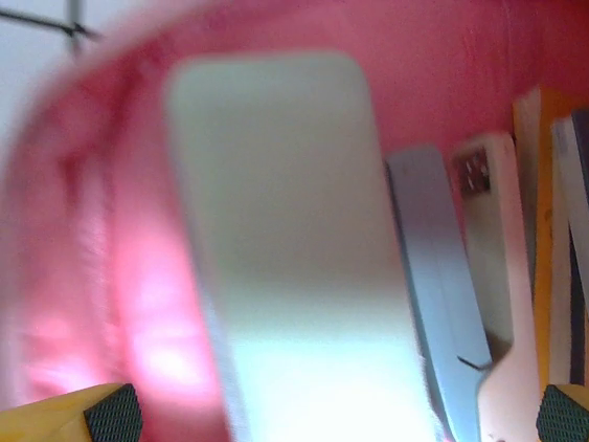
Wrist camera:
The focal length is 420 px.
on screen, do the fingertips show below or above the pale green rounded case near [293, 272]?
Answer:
below
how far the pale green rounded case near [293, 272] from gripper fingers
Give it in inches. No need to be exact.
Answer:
2
